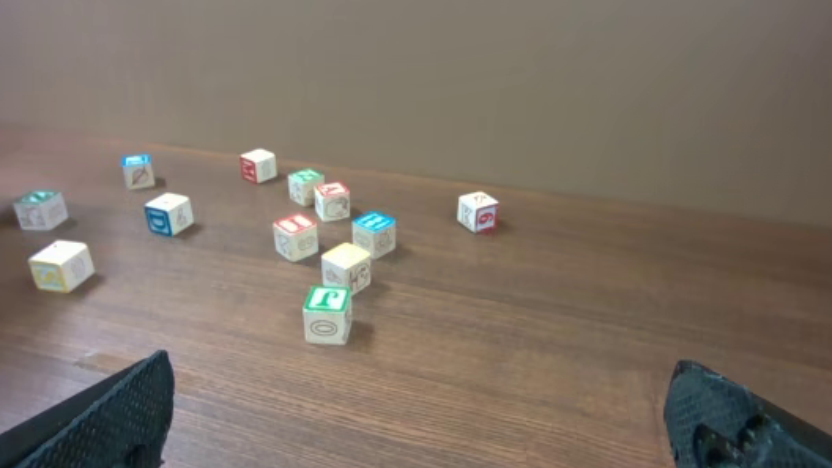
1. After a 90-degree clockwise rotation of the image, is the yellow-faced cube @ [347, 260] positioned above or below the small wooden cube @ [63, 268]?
below
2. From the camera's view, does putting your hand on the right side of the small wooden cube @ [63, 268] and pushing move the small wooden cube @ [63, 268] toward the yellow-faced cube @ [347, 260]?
no
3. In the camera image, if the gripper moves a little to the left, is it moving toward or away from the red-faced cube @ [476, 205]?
away from
